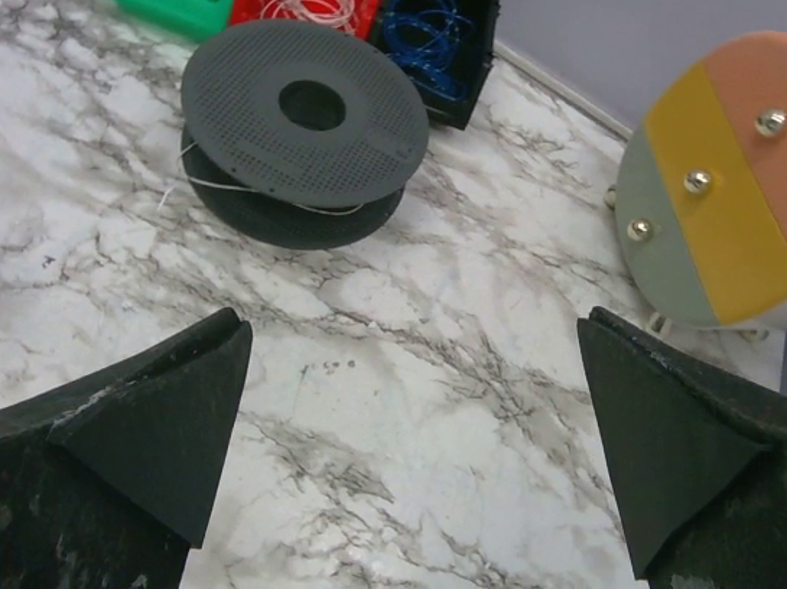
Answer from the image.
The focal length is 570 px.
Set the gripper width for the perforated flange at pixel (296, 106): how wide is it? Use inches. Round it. 8 inches
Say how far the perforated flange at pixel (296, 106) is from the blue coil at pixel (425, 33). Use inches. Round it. 9 inches
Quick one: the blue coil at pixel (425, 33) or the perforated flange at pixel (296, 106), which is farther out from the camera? The blue coil
